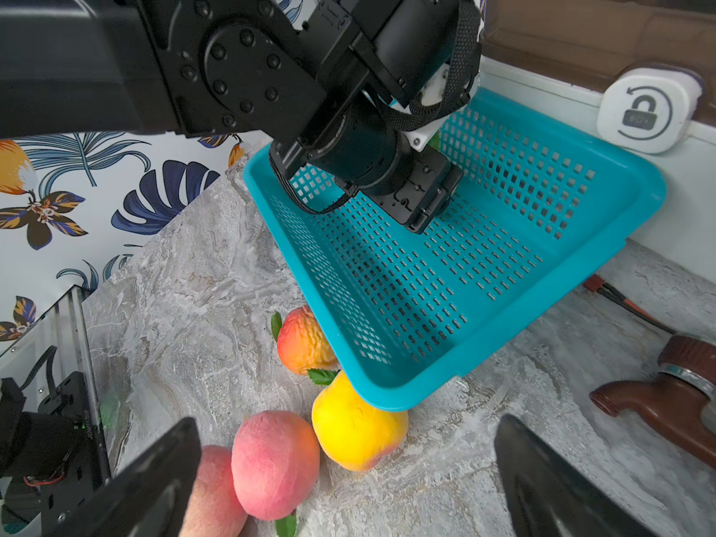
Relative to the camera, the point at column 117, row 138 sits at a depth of 51.1cm.
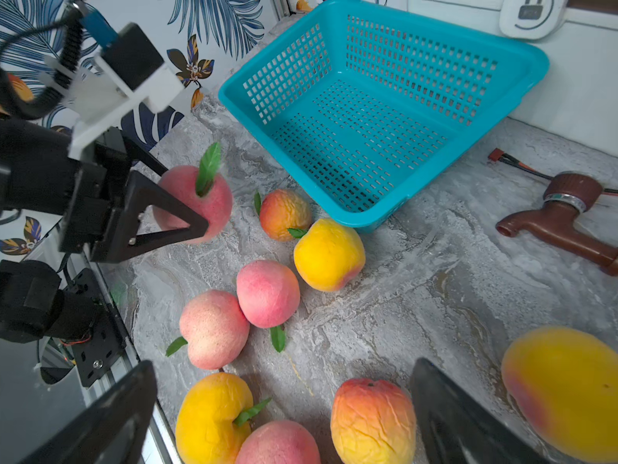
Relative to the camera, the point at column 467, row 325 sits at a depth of 28.5cm.
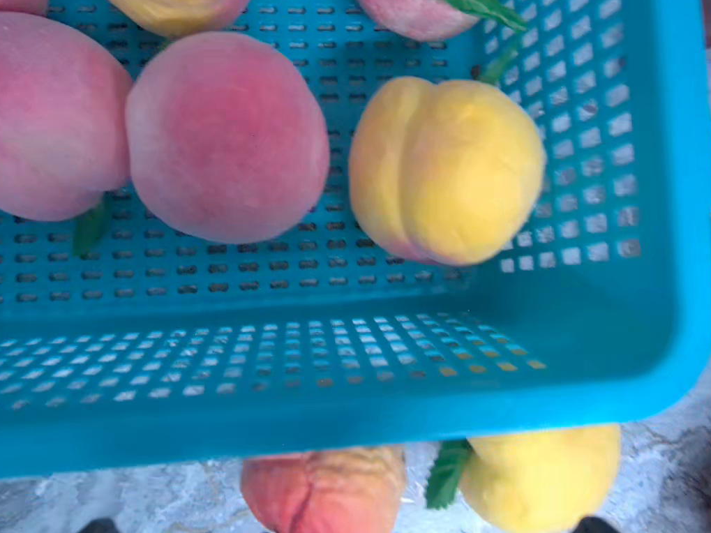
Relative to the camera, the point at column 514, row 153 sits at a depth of 17.8cm.
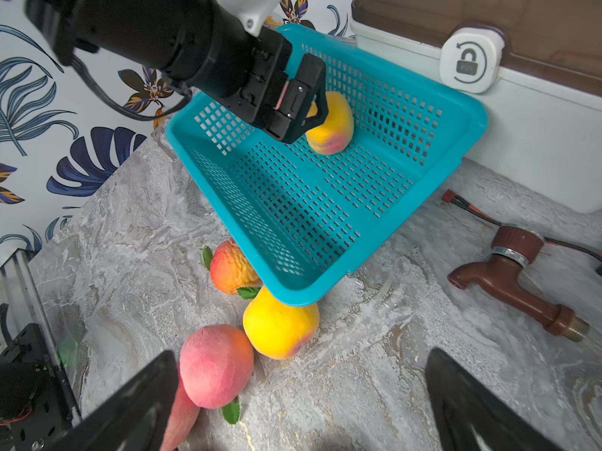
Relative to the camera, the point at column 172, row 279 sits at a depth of 40.0cm.
